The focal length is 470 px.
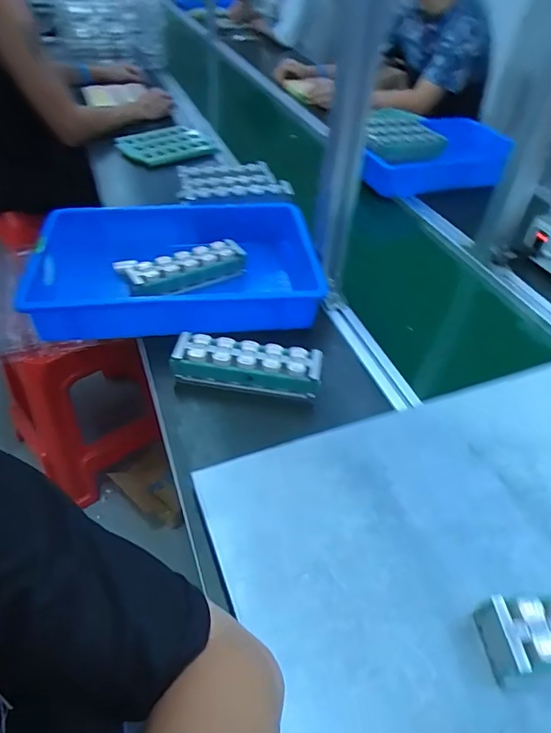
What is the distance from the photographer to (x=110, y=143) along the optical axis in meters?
1.22

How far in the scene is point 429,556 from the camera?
469 mm

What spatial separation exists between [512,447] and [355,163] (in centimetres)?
44.7

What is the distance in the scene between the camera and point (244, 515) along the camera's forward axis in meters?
0.49

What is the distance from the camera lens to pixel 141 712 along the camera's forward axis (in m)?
0.25

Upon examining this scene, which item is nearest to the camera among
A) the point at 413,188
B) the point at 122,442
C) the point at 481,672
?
the point at 481,672

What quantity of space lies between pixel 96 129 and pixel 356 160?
35.14 inches

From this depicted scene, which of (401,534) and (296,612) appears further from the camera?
(401,534)

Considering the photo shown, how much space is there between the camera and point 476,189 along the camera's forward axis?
1159 mm

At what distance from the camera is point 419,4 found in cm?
162.3

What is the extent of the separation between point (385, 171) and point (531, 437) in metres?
0.76

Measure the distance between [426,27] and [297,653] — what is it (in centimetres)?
196.8

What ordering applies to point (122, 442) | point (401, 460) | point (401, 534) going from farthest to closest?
point (122, 442) → point (401, 460) → point (401, 534)

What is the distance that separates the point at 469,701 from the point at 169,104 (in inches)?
58.02

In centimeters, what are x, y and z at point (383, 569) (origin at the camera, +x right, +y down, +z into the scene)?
(10.5, 19.8, 45.8)

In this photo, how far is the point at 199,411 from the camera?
640 millimetres

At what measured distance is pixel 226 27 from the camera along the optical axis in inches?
92.16

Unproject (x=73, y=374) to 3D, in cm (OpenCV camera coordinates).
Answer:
(-45.6, 1.9, 107.0)

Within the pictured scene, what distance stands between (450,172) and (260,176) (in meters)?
0.45

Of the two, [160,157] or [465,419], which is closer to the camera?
[465,419]

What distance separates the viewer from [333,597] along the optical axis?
0.43 meters

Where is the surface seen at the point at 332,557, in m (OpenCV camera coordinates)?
(0.056, 0.186, 0.460)
